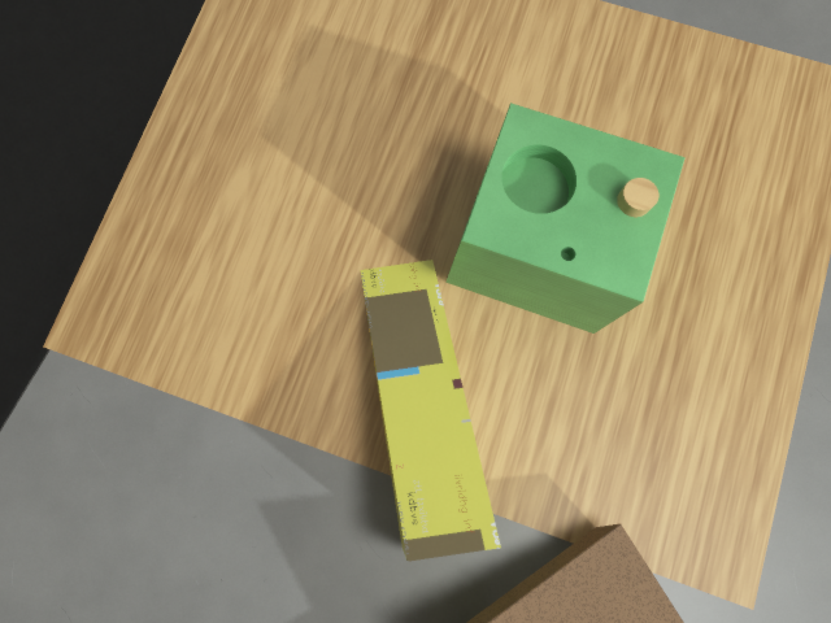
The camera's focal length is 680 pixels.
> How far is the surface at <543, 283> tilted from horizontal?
90 deg
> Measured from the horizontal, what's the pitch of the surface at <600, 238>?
0 deg
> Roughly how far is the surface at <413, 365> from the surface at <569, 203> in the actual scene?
0.115 meters
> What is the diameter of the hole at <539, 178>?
0.037 meters
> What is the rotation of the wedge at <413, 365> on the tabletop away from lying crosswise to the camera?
81 deg
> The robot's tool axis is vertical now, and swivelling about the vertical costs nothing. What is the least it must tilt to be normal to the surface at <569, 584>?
18 deg
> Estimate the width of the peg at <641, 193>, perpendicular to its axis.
0.016 meters
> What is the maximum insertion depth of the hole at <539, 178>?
0.014 meters
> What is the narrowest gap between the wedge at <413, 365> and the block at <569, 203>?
0.005 meters
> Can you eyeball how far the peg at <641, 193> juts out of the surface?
0.009 meters
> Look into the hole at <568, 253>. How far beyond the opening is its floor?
0.009 meters
